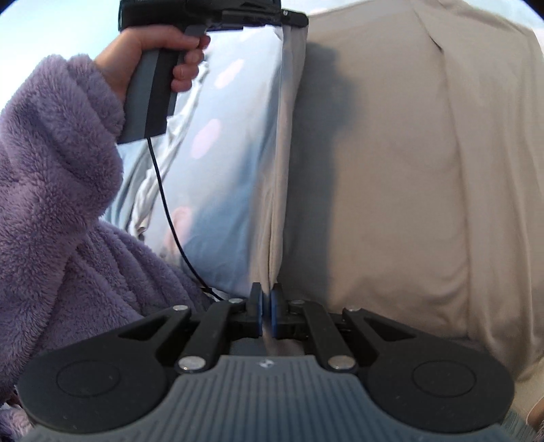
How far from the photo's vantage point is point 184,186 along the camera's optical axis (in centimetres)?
35.1

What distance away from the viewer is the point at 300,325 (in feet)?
0.30

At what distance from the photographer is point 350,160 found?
19.7 centimetres

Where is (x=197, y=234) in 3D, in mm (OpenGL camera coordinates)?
(-86, -6, -300)

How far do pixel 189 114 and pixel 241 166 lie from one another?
0.22m

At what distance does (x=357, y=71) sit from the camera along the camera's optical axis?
0.714 ft

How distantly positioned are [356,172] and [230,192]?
144 millimetres

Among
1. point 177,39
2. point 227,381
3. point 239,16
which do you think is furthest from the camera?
point 239,16

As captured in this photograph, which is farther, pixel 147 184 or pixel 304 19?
pixel 147 184

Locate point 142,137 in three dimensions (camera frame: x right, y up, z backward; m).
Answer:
(-0.105, 0.077, -0.183)

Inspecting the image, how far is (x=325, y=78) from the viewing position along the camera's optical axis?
0.24m

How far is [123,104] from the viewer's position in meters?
0.17

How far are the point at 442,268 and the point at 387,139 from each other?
0.354ft

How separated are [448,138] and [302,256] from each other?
151 millimetres

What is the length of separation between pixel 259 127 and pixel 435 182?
20.6 cm

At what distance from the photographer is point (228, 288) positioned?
0.26 metres

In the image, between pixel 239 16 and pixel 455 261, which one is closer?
pixel 455 261

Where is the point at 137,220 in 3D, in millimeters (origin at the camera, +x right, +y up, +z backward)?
(-222, 15, -390)

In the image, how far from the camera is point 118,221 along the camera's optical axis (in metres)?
0.41

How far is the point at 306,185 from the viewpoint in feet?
0.71

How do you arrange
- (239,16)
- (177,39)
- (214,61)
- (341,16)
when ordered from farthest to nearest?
(214,61), (341,16), (239,16), (177,39)

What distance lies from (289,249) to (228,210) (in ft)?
0.30

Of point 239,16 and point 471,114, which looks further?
point 239,16
